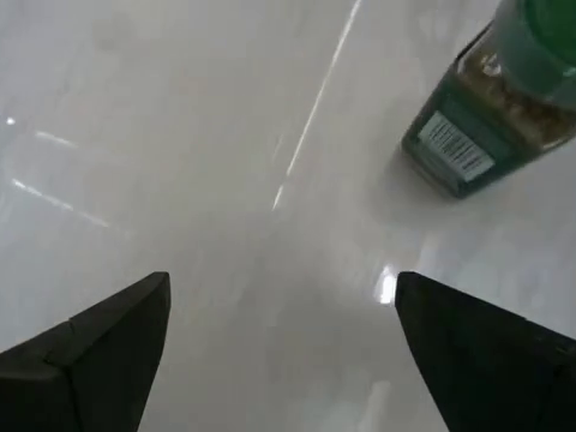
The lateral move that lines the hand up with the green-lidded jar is 2.7 in to the right.
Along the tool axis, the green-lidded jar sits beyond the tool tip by 0.6 in.
